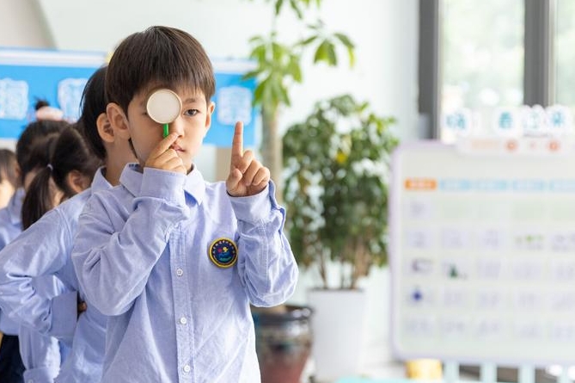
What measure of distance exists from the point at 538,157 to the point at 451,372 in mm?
919

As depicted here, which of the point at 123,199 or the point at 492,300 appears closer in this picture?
the point at 123,199

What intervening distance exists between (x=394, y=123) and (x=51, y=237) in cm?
368

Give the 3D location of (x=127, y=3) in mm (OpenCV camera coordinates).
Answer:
(-802, -940, 5071)

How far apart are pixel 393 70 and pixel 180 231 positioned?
4.48m

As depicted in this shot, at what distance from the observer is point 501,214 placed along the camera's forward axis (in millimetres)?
3930

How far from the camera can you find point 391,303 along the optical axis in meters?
4.02

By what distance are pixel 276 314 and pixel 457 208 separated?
3.59ft

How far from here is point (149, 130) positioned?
4.47 feet

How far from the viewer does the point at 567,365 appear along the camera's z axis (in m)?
3.82

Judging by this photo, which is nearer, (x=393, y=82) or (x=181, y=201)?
(x=181, y=201)

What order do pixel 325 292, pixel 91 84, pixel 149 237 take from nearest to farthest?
pixel 149 237
pixel 91 84
pixel 325 292

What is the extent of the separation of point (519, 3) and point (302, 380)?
2.19m

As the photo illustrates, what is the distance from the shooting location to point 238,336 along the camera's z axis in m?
1.41

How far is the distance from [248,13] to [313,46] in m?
0.48

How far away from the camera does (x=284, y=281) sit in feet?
4.53

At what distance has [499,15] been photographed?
5.25 m

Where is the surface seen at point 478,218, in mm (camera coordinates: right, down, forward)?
(749, 105, 3948)

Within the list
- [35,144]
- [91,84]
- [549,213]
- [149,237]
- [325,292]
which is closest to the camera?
[149,237]

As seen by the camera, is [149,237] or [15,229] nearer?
[149,237]

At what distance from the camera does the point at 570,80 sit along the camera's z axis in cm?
479

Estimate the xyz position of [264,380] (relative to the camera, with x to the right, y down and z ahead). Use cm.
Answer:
(-11, 86, 460)

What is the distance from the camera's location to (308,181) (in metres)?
5.00
